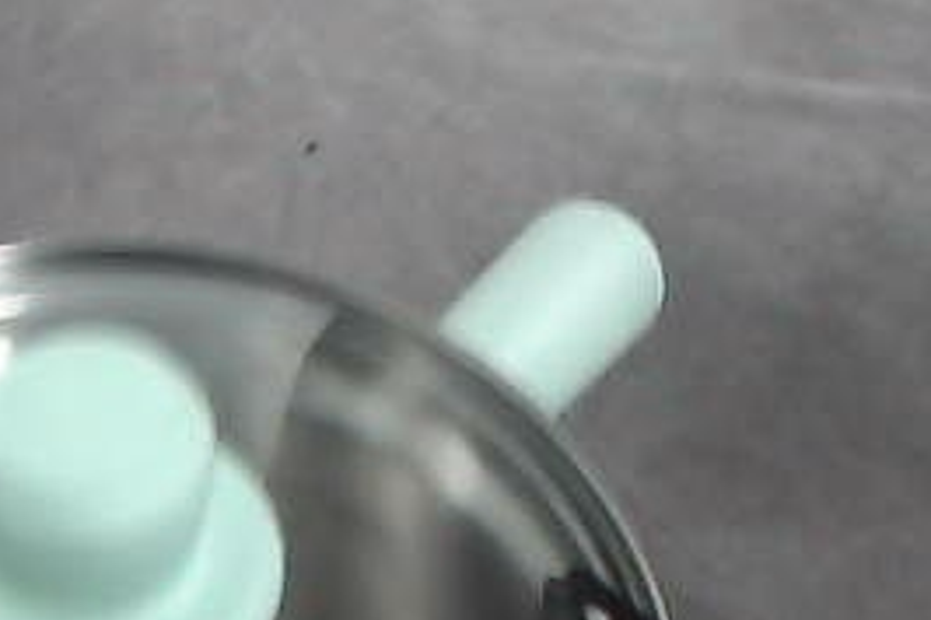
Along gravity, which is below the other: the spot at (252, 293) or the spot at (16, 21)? spot at (16, 21)
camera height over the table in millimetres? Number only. 324
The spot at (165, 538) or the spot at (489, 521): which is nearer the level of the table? spot at (489, 521)
